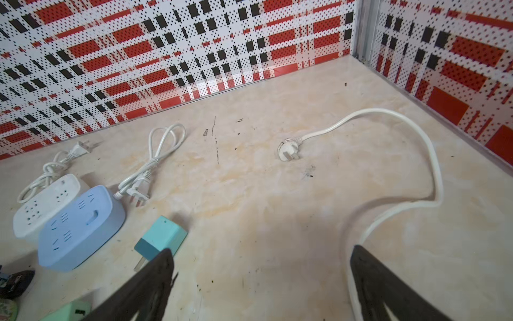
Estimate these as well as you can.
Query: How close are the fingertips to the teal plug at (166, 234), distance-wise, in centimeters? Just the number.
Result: 17.0
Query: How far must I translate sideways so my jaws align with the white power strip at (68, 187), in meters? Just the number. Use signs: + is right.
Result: -0.334
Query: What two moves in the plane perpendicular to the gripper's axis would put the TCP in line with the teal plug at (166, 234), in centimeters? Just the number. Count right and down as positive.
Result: -11.1, 8.9
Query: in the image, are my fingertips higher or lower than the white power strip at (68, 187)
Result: lower
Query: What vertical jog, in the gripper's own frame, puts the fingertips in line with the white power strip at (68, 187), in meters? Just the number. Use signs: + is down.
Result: 0.100
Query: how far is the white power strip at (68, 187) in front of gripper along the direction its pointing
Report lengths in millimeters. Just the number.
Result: 200
